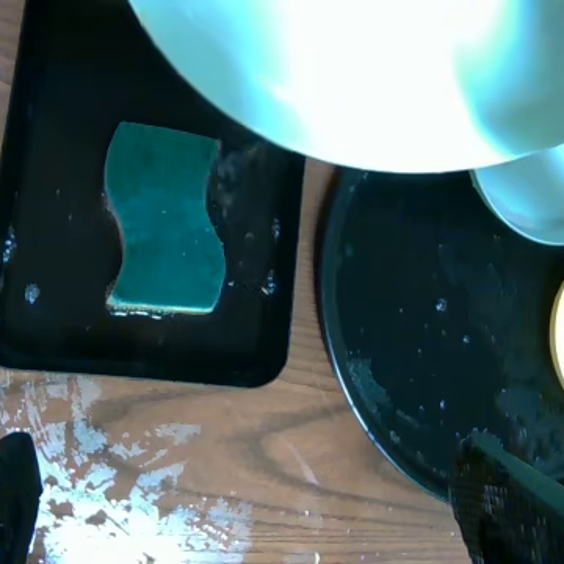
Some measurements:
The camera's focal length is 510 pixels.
To tap the sponge on the edge nearest to the gripper, which edge should the gripper aim for, left or right as seen by the camera?
Right
Suppose the picture is rotated 360 degrees. Which side of the gripper would the sponge then be on, left or right?
Left
